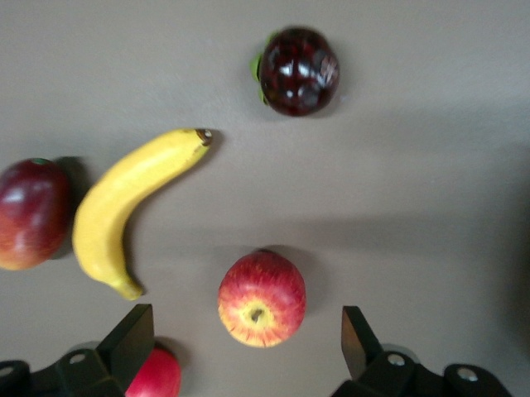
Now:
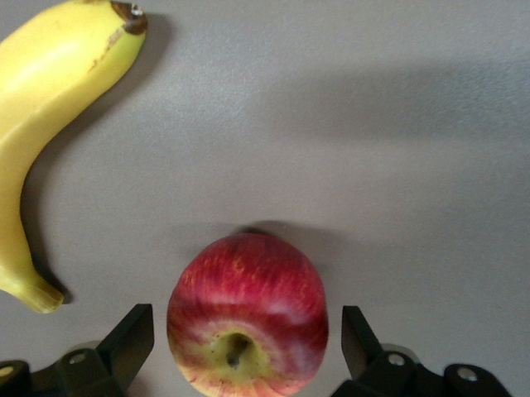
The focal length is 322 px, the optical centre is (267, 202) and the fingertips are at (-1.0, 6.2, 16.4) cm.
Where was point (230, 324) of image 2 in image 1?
[254, 298]
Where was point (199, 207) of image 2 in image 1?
[232, 236]
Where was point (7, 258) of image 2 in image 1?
[115, 265]
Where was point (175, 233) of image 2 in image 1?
[216, 251]
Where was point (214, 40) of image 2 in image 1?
[246, 145]
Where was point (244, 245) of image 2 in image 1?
[261, 258]
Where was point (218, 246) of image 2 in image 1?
[247, 258]
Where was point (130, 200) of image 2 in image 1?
[190, 231]
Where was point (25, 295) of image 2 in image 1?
[120, 289]
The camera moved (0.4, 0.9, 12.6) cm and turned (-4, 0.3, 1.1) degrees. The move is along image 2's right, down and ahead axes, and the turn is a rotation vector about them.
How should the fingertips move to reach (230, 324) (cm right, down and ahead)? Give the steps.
Match in image 1: (254, 298)
Lens distortion: small
Corrected for the turn = (254, 298) rotated by (4, -0.3, -1.1) degrees = (254, 274)
Disparity in y = 274 - 324 = -50 px
Pixels from centre = 274 - 202 = 72 px
Depth = (focal length · move down - pixels from centre · move ahead) / disparity = (322 · 0.9 - 72 · 12.6) / (-50) = (289.8 - 907.2) / (-50) = -617.4 / (-50) = 12.3 cm
Right of the camera = (x - centre x) · depth / focal length = (230 - 267) · 12.3 / 322 = -1.4 cm
Down from the camera = (y - centre y) · depth / focal length = (324 - 202) · 12.3 / 322 = 4.7 cm
Offset = (right, down, depth) - fingertips = (-1.4, 4.7, 12.3) - (-1.0, 6.2, 16.4) = (-0.4, -1.5, -4.1) cm
Would the fingertips close on that exact spot? no
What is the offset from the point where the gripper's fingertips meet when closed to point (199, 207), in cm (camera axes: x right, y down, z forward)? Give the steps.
Match in image 1: (232, 236)
Lens distortion: small
Corrected for the turn = (232, 236) rotated by (4, -0.3, -1.1) degrees = (231, 214)
Disparity in x = 231 - 199 = 32 px
Pixels from centre = 231 - 267 = -36 px
Depth = (focal length · move right - pixels from centre · move ahead) / disparity = (322 · 0.4 - (-36) · 12.6) / 32 = (128.8 - (-453.6)) / 32 = 582.4 / 32 = 18.2 cm
Right of the camera = (x - centre x) · depth / focal length = (199 - 267) · 18.2 / 322 = -3.8 cm
Down from the camera = (y - centre y) · depth / focal length = (207 - 202) · 18.2 / 322 = 0.3 cm
Offset = (right, down, depth) - fingertips = (-3.8, 0.3, 18.2) - (-1.0, 6.2, 16.4) = (-2.8, -5.9, 1.8) cm
Would the fingertips close on that exact spot? no
